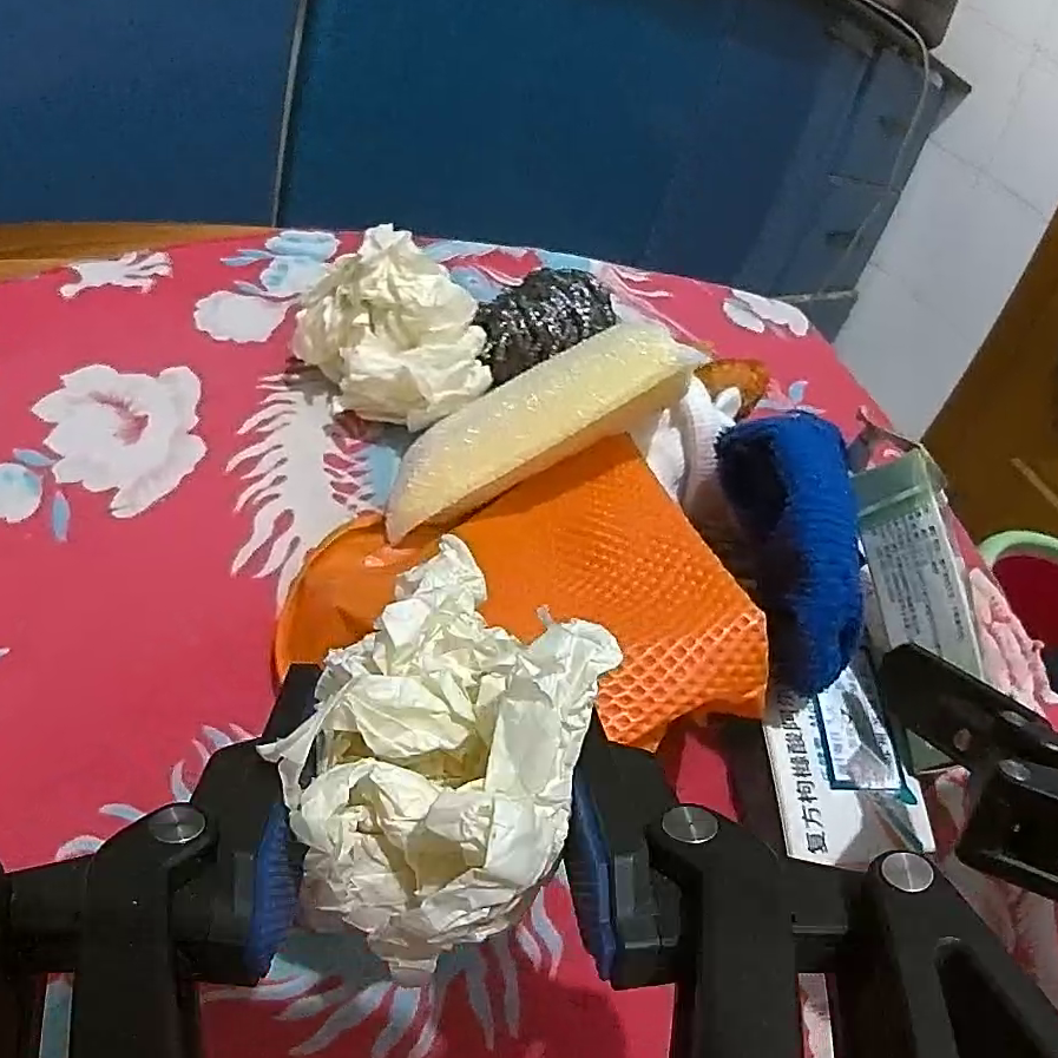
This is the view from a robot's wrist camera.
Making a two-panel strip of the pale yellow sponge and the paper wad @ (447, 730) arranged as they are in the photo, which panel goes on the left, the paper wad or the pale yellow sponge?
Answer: The paper wad
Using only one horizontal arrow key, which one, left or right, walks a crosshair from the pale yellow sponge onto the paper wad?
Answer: Left
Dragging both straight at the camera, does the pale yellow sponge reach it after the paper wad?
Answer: Yes
